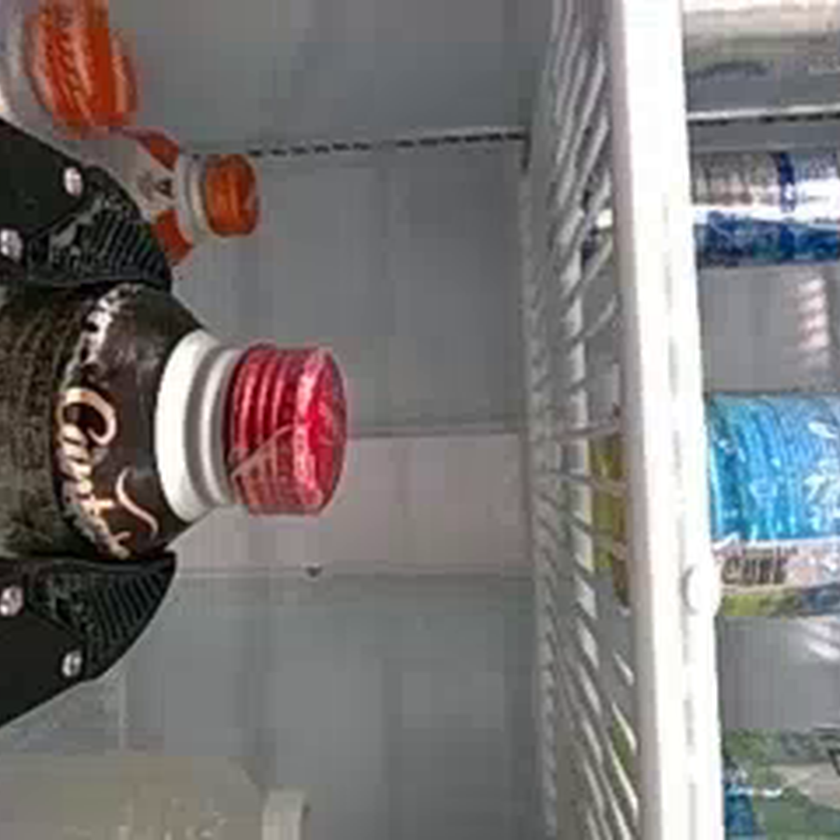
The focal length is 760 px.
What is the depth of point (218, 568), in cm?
50.9
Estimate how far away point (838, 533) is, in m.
0.191
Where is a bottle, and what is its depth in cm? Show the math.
Location: (194, 194)
Endpoints: (150, 131), (227, 235)
Span in the image = sqrt((227 - 150)**2 + (235 - 131)**2) = 129 px
True span ~ 6.0 cm
Distance from the camera = focal length * true span / span in the image = 760 * 6.0 / 129 = 35.3 cm
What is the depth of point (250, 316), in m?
0.519
